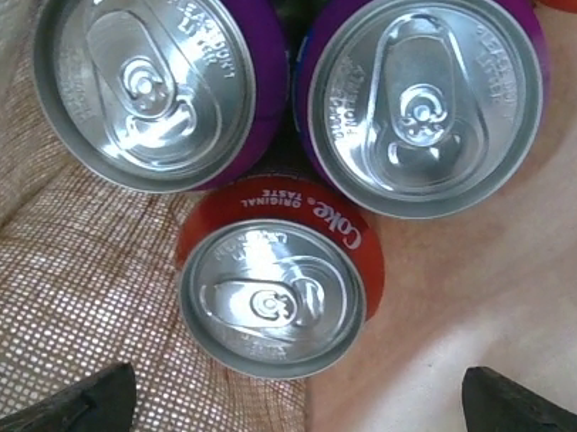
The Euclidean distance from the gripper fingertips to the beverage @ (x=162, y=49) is 85 millimetres.
